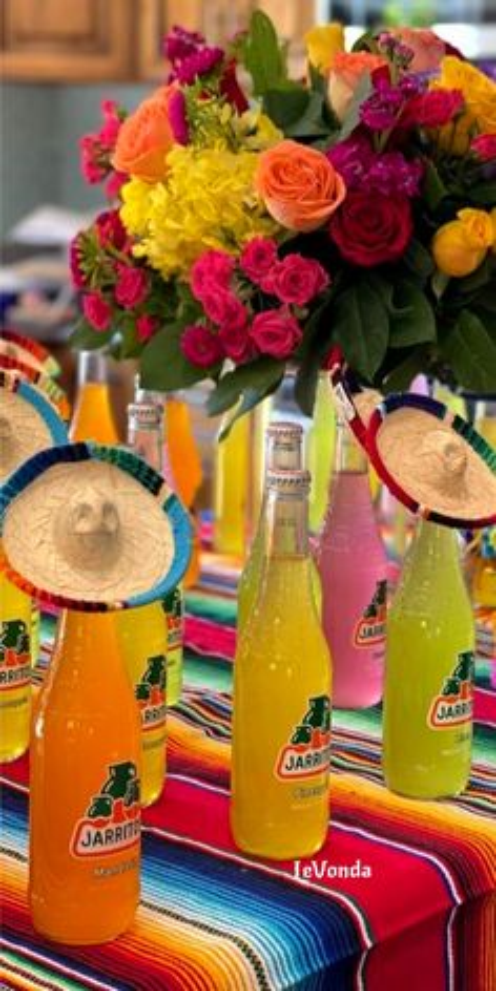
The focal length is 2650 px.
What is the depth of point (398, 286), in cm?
193.4
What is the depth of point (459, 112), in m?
1.926
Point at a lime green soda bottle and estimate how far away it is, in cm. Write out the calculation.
Pixel: (429, 672)
Opposite edges: (425, 796), (434, 523)
Apparent size = √((434 − 425)² + (796 − 523)²) = 273 px
Physical size ≈ 18.1 cm
Depth = focal length × physical size ÷ apparent size = 2650 × 18.1 ÷ 273 = 175.7 cm
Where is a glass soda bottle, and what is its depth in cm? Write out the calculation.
Pixel: (146, 630)
Opposite edges: (141, 404), (150, 803)
Apparent size = √((150 − 141)² + (803 − 404)²) = 399 px
Physical size ≈ 26.1 cm
Depth = focal length × physical size ÷ apparent size = 2650 × 26.1 ÷ 399 = 173.3 cm
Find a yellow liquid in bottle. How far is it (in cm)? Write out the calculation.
Pixel: (282, 721)
Opposite edges: (278, 857), (286, 557)
Apparent size = √((286 − 278)² + (857 − 557)²) = 300 px
Physical size ≈ 18.8 cm
Depth = focal length × physical size ÷ apparent size = 2650 × 18.8 ÷ 300 = 166.1 cm
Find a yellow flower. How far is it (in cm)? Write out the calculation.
Pixel: (200, 208)
Opposite edges: (139, 257), (257, 160)
Apparent size = √((257 − 139)² + (257 − 160)²) = 153 px
Physical size ≈ 11.1 cm
Depth = focal length × physical size ÷ apparent size = 2650 × 11.1 ÷ 153 = 192.3 cm
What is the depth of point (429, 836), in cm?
170.8
